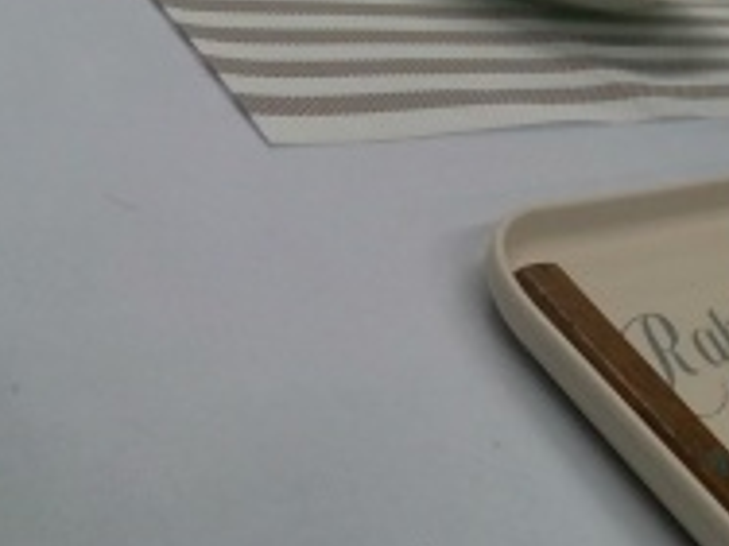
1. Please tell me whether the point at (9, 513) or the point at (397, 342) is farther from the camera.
The point at (397, 342).
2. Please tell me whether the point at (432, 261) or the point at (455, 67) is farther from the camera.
The point at (455, 67).
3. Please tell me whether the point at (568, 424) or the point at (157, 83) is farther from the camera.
The point at (157, 83).
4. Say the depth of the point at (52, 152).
8.4in.
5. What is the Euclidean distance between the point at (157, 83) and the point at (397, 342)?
4.5in.
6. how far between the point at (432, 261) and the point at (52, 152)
4.2in.
